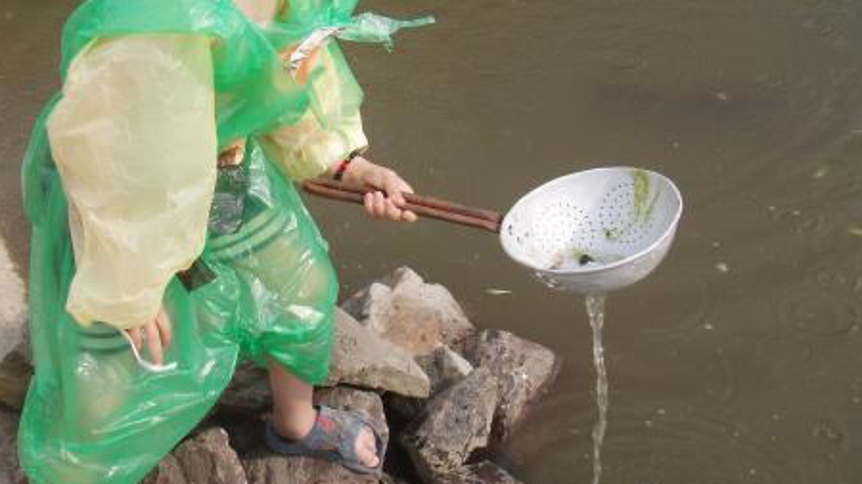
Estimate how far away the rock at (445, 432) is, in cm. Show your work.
Edge pixels: (498, 376), (414, 472)
Real span: about 31.9 cm
Apparent span = sqrt((498 - 414)^2 + (472 - 376)^2) = 128 px
Focal length: about 1160 px
Depth = focal length * real span / apparent span = 1160 * 31.9 / 128 = 289.1 cm
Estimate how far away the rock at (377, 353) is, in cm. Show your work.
Edge pixels: (330, 366), (430, 381)
Real span: about 25.8 cm
Apparent span = sqrt((430 - 330)^2 + (381 - 366)^2) = 101 px
Depth = focal length * real span / apparent span = 1160 * 25.8 / 101 = 296.3 cm
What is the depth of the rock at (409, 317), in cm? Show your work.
Edge pixels: (370, 283), (460, 343)
Real span: about 31.4 cm
Apparent span = sqrt((460 - 370)^2 + (343 - 283)^2) = 108 px
Depth = focal length * real span / apparent span = 1160 * 31.4 / 108 = 337.3 cm
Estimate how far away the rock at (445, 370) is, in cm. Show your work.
Edge pixels: (430, 390), (473, 367)
Real span: about 13.2 cm
Apparent span = sqrt((473 - 430)^2 + (390 - 367)^2) = 49 px
Depth = focal length * real span / apparent span = 1160 * 13.2 / 49 = 312.5 cm
